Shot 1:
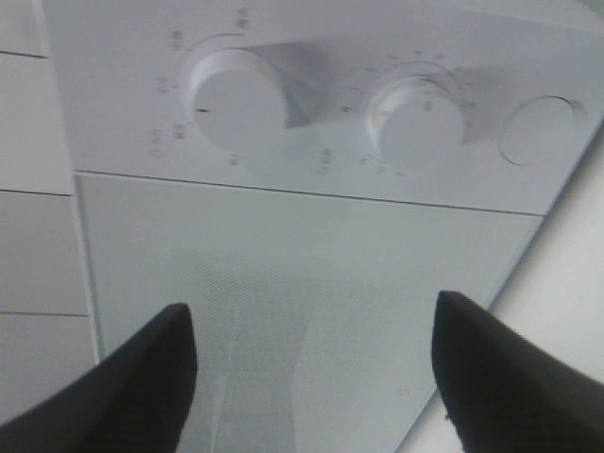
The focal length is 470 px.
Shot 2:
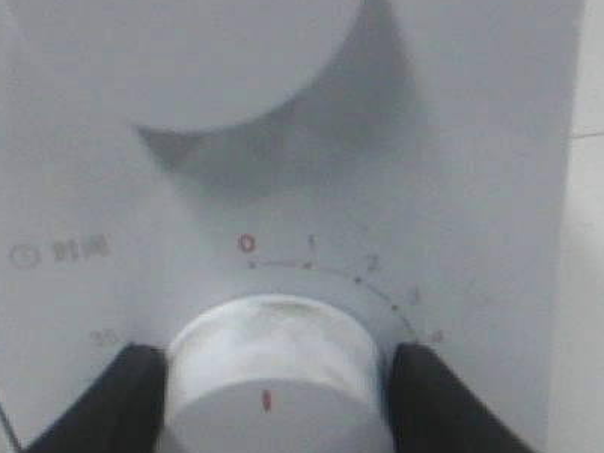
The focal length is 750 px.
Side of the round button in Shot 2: left.
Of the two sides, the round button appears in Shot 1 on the right.
